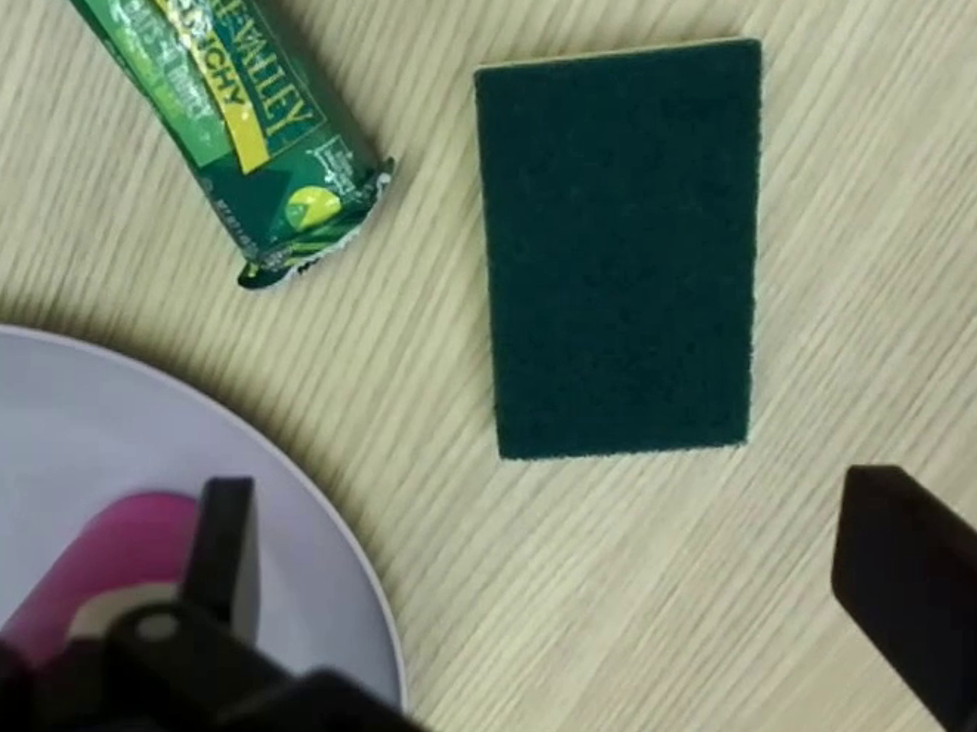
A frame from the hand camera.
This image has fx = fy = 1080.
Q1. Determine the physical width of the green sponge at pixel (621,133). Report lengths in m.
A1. 0.068

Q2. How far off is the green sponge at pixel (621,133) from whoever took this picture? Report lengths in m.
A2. 0.274

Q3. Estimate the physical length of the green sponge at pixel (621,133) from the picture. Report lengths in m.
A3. 0.107

